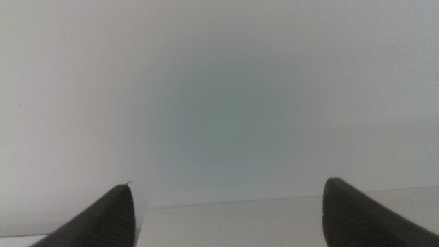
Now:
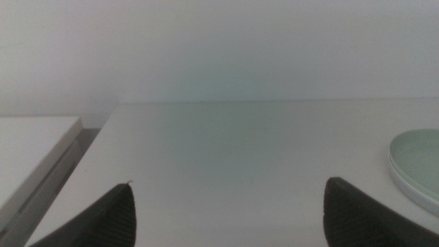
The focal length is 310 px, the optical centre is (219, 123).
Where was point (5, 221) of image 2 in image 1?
out of view
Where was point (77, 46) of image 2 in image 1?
[112, 165]
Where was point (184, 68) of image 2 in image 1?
[206, 175]
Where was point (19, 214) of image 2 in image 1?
out of view
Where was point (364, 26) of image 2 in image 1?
[368, 130]
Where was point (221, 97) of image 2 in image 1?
[241, 193]
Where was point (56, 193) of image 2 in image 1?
out of view
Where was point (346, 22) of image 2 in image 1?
[350, 128]
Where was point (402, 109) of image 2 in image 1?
[410, 198]
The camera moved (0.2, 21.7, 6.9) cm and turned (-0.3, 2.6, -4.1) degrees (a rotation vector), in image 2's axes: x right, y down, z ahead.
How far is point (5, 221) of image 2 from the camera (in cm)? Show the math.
In image 1: out of view, so can't triangulate
Depth ≈ 38.2 cm
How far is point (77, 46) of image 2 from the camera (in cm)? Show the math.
In image 1: (112, 165)
Lens distortion: small
Corrected for the turn = (112, 165) rotated by (0.3, -2.6, 4.1) degrees = (93, 156)
Shift in y = 156 - 46 = 110 px
Pixels from centre = 156 - 123 = 33 px
Depth = (focal length × move down - pixels from centre × move ahead) / shift = (310 × 21.7 - 33 × 6.9) / 110 = (6727 - 227.7) / 110 = 6499.3 / 110 = 59.1 cm
